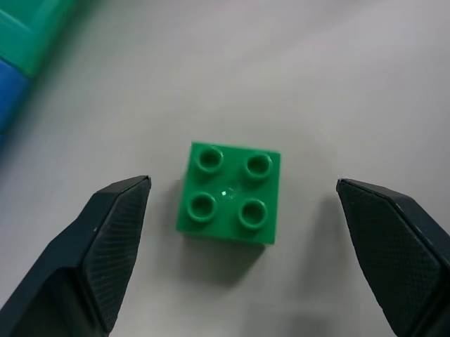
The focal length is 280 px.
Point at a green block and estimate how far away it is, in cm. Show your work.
Location: (230, 193)
Edges: (184, 188), (277, 198)
Size in pixels = sqrt((277 - 184)^2 + (198 - 188)^2) = 94 px
Physical size ≈ 3.2 cm
Depth = focal length * physical size / size in pixels = 280 * 3.2 / 94 = 9.5 cm
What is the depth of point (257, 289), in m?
0.101
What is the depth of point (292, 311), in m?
0.097
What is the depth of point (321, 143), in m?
0.117
